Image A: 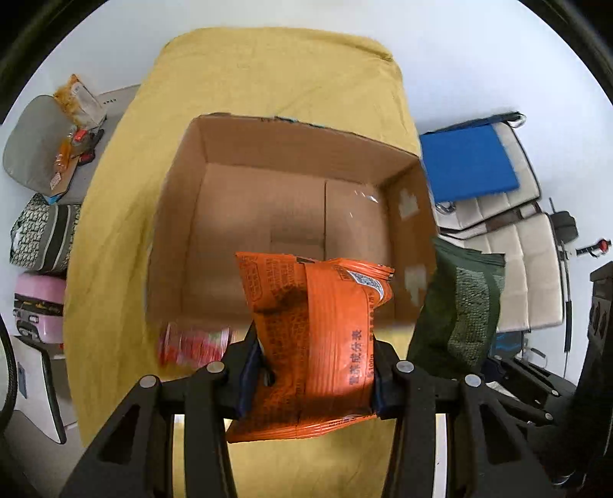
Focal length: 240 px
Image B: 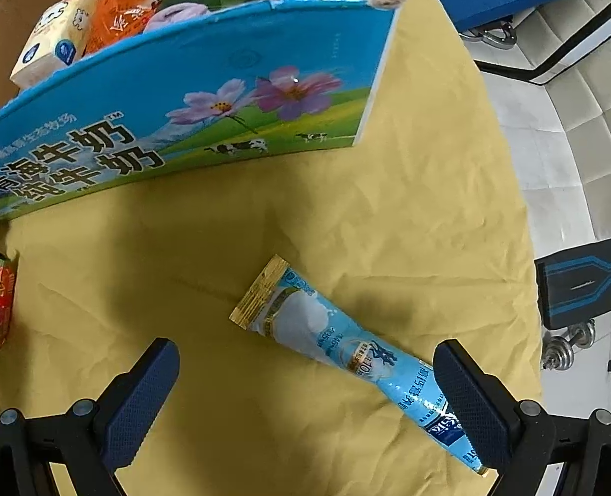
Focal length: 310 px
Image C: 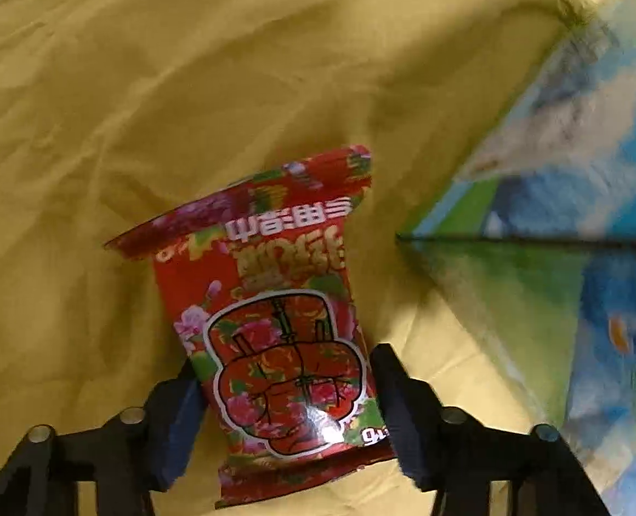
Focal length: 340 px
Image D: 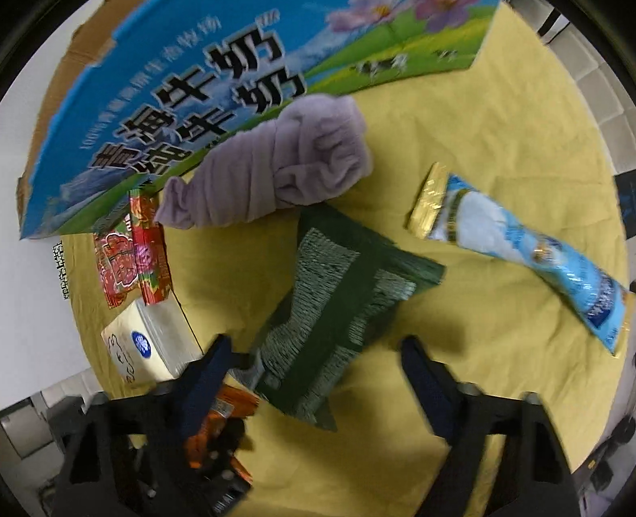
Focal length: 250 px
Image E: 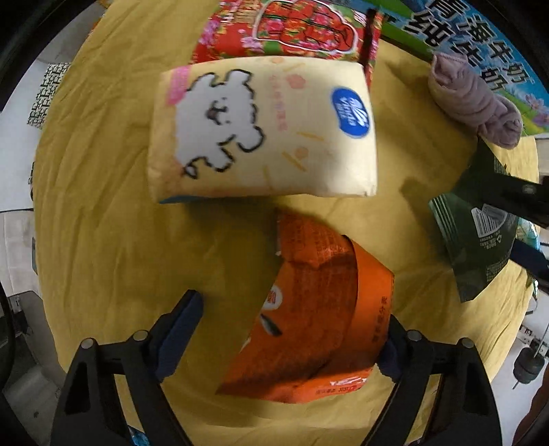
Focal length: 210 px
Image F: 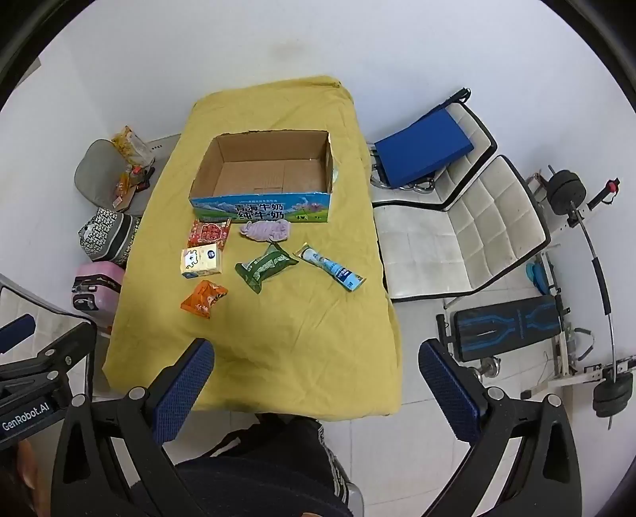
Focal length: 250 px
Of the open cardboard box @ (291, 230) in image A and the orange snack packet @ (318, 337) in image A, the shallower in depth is the orange snack packet.
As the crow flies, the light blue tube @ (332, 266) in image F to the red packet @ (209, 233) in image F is 31 cm.
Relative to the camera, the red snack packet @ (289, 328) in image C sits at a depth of 9 cm.
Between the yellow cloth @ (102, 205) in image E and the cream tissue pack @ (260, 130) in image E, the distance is 14 cm.
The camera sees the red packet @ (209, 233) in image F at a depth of 56 cm.
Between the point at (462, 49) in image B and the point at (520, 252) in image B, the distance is 17 cm.
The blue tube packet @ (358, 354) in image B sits 14 cm from the camera.
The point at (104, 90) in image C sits 9 cm from the camera.
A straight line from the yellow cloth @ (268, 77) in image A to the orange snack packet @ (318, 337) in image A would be 53 cm long.
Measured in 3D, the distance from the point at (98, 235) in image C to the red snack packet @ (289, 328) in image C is 7 cm.
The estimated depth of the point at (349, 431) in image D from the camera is 15 cm.
